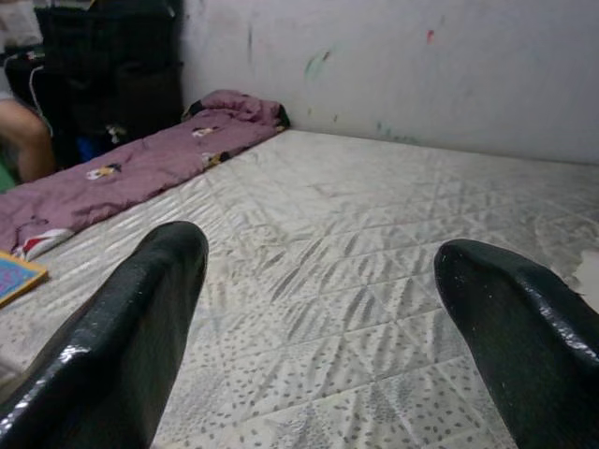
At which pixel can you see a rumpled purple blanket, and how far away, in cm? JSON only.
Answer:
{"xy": [132, 168], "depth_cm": 120.1}

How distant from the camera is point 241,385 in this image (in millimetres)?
525

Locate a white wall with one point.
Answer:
(421, 66)

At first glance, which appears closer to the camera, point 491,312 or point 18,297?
point 491,312

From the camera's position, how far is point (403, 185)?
1.13 meters

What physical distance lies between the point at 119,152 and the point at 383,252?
40.31 inches

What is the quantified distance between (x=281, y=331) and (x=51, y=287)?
1.507 ft

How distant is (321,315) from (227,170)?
0.73 meters

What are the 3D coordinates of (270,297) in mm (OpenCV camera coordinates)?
(-55, 132, 686)

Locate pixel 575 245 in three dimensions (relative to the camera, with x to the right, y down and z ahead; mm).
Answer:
(612, 46, 842)

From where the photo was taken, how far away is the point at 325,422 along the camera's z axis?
0.48 meters

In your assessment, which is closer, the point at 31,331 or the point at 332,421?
the point at 332,421

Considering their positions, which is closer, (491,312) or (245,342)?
(491,312)

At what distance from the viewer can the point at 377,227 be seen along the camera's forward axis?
0.91 meters

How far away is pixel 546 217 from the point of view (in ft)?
3.13

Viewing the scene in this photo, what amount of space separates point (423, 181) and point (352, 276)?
0.55 m

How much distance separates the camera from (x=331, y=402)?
1.648 feet

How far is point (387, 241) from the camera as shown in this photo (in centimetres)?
85.2

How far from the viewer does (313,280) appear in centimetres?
72.9
